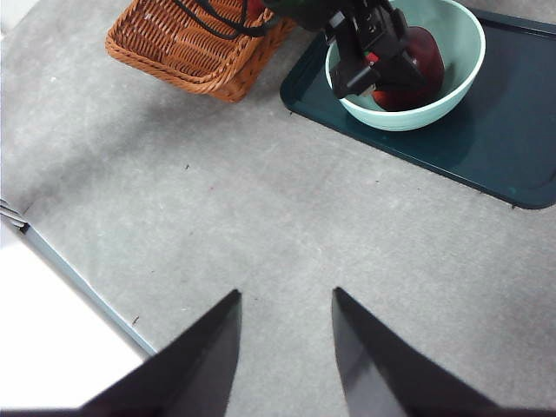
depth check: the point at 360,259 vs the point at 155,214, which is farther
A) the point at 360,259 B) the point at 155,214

B

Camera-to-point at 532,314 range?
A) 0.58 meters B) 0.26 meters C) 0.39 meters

B

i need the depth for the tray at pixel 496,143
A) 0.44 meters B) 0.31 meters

B

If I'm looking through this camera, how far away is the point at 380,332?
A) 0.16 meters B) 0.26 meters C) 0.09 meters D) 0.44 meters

C

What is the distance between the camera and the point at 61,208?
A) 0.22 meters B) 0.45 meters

B

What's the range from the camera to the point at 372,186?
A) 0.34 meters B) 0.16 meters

A

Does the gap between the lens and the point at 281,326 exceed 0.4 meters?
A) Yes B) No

B

